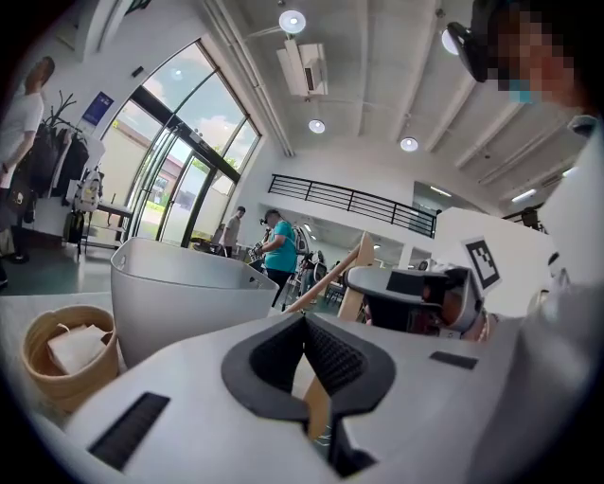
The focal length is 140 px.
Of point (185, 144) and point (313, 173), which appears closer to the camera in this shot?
point (185, 144)

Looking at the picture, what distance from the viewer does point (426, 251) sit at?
3.729 m

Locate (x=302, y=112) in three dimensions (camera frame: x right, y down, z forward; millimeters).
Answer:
(29, -4765, 4176)

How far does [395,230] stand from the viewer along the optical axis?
4.027 meters

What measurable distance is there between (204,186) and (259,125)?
2735 millimetres

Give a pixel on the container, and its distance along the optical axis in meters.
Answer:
(187, 304), 0.194 meters

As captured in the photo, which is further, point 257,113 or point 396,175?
point 396,175

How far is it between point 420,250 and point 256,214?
5.814 meters

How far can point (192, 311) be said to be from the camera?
201mm

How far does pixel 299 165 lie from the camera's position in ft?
17.023

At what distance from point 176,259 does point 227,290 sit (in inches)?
9.94

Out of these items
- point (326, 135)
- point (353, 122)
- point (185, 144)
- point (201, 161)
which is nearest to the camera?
point (185, 144)

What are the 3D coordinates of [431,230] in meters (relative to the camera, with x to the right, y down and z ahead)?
(4.428, -0.385, 3.934)

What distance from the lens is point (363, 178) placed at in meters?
4.613

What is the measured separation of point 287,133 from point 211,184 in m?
3.878

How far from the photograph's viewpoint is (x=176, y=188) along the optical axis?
7.865 feet

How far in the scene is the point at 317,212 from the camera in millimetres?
4574

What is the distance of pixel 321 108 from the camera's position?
388.2cm
